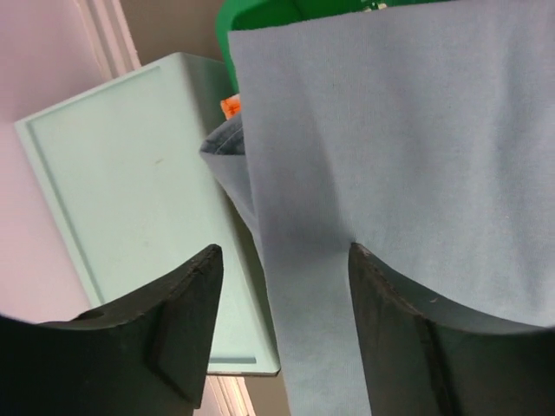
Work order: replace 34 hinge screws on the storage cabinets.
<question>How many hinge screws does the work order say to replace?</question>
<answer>The work order says to replace 34 hinge screws.</answer>
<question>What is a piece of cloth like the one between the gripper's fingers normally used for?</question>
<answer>Wiping or drying things</answer>
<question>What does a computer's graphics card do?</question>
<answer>A graphics card produces the images that a computer shows on its screen.</answer>
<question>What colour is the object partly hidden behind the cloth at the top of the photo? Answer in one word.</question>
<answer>Green</answer>
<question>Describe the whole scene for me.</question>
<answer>Two dark gripper fingers reach in from the bottom of the view, with a piece of fabric between and beyond them. A flat, box-like object with a raised rim lies to the left, next to a plain surface. Part of another object and a small bright item peek out from behind the fabric near the top.</answer>
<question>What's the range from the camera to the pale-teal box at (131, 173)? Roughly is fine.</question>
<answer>about 241mm</answer>
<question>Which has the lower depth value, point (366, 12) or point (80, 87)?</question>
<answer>point (366, 12)</answer>
